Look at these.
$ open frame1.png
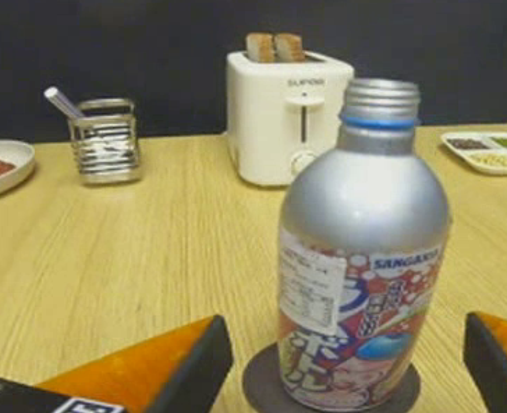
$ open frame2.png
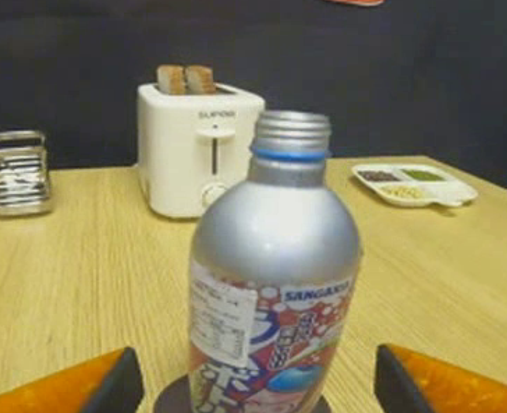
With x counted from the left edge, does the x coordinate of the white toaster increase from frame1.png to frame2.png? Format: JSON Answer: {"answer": "no"}
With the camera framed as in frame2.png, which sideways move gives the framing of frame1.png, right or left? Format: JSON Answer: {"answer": "left"}
